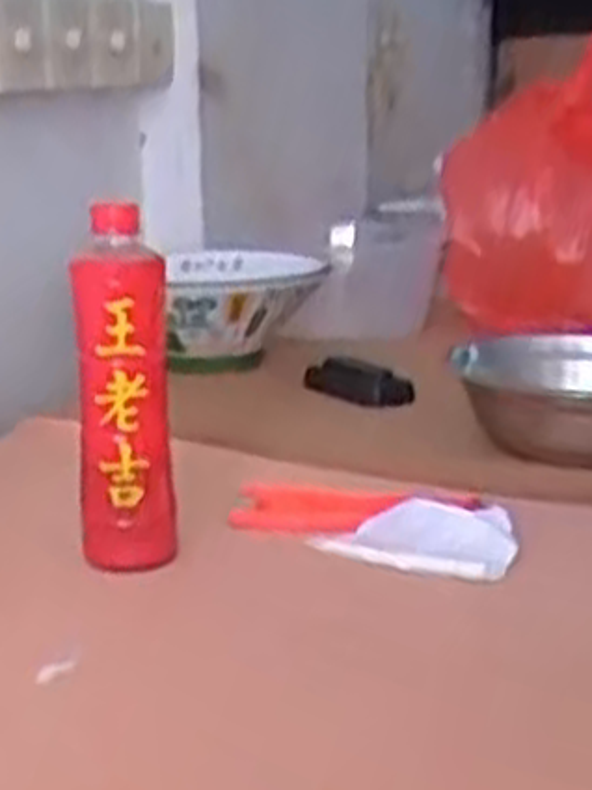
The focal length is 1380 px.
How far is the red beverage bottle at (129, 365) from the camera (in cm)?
86.2
